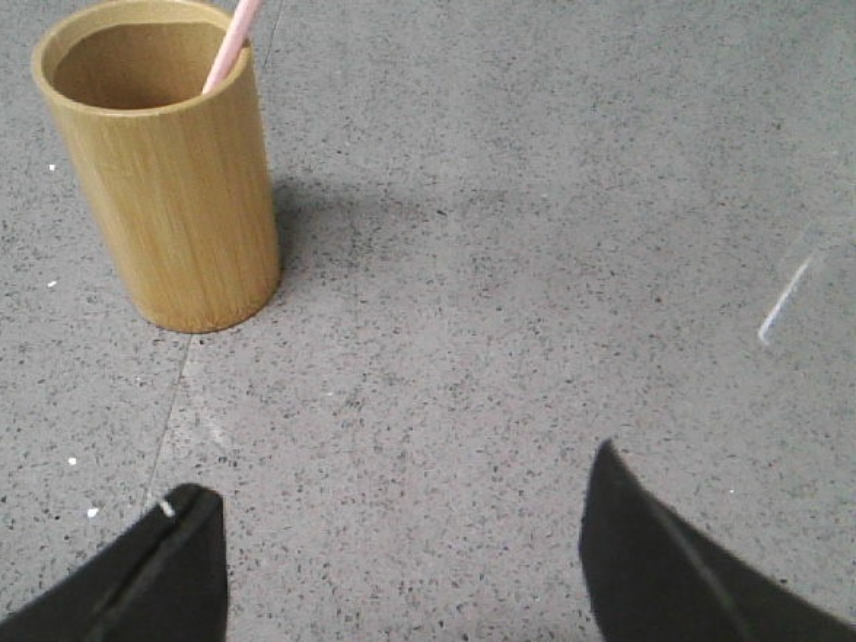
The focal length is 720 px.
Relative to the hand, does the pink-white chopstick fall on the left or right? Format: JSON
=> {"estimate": "left"}
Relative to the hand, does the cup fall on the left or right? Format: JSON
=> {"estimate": "left"}
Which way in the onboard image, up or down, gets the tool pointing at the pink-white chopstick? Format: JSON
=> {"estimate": "up"}
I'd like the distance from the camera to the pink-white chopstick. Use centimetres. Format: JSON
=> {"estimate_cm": 27.4}
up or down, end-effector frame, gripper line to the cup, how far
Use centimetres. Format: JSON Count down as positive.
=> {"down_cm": -3.8}
